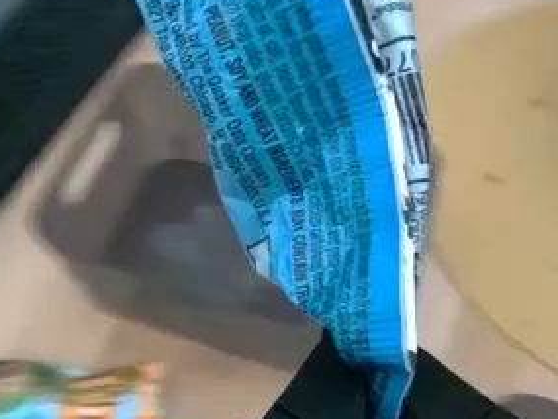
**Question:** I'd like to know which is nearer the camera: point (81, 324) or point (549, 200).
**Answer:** Of the two, point (81, 324) and point (549, 200), the one nearest the camera is point (81, 324).

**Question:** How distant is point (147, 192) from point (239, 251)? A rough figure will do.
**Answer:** The real-world distance between point (239, 251) and point (147, 192) is approximately 0.08 meters.

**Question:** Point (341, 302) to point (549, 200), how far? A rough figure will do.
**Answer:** distance from point (341, 302) to point (549, 200) is roughly 0.40 meters

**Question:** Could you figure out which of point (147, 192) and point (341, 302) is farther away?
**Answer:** Comparing how far point (147, 192) and point (341, 302) are from the camera, the farther is point (147, 192).

